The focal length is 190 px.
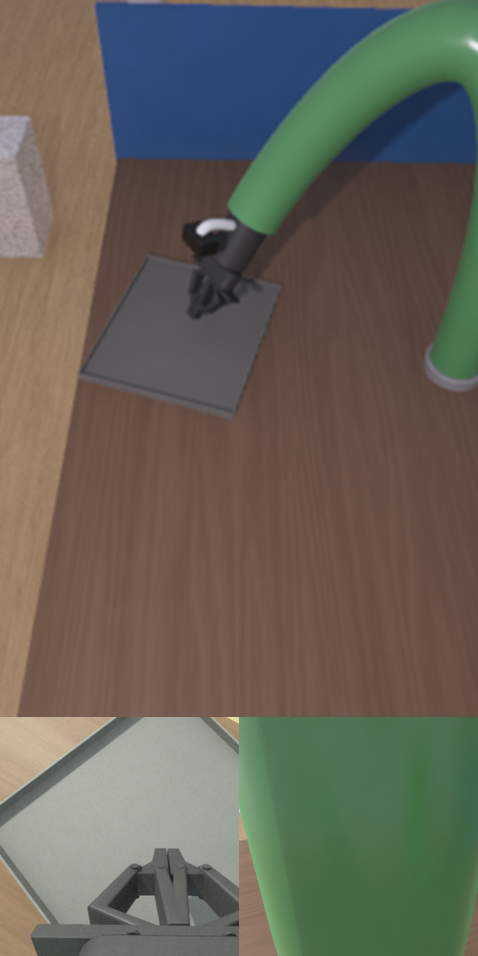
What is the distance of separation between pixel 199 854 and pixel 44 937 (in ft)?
0.451

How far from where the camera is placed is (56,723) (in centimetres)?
21.4

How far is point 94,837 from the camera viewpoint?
0.605 feet

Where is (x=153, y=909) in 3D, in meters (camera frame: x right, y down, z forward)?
(0.031, 0.064, 0.165)

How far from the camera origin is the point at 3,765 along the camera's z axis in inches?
8.45

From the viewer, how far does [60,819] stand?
192 millimetres

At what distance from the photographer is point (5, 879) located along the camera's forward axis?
7.63 inches

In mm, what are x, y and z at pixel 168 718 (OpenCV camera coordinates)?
(52, -123, 193)

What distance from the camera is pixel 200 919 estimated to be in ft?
0.516

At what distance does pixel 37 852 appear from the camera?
19.0 centimetres

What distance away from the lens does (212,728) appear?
183 millimetres

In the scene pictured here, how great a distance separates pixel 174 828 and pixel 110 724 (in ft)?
0.397

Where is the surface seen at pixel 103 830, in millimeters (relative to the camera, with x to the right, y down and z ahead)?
(-13, -6, 184)

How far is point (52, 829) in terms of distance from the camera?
0.192 metres
